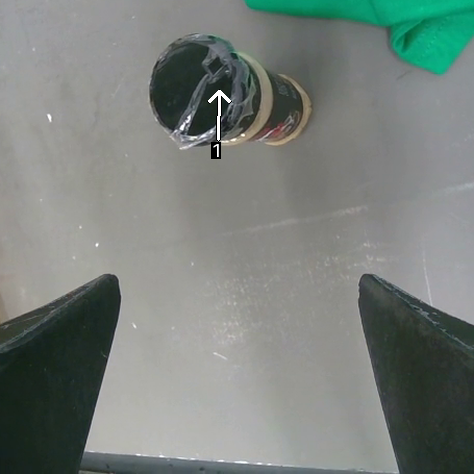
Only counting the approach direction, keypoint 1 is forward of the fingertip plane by 5 centimetres.
